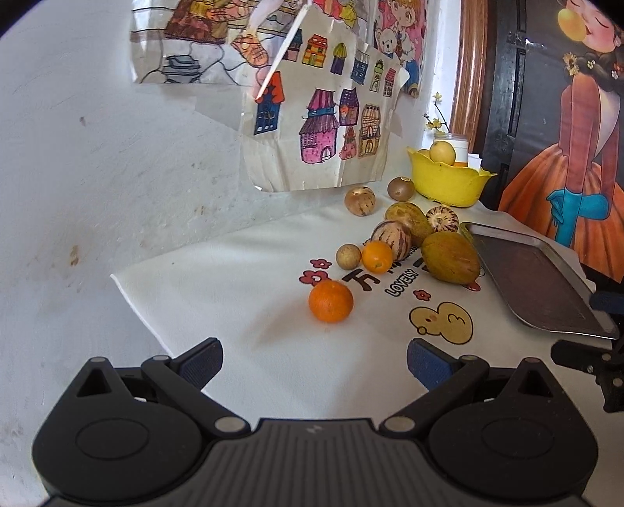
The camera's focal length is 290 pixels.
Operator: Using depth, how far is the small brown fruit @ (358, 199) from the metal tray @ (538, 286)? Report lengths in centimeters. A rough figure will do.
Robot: about 30cm
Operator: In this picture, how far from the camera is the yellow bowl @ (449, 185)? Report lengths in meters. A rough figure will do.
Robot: about 0.54m
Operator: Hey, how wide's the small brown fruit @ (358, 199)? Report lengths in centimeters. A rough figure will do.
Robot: about 5cm
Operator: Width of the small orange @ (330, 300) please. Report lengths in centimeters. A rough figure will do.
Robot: about 3cm
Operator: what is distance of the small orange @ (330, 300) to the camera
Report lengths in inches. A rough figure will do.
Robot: about 8in
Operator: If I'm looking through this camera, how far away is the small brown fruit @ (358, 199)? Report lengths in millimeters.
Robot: about 429mm
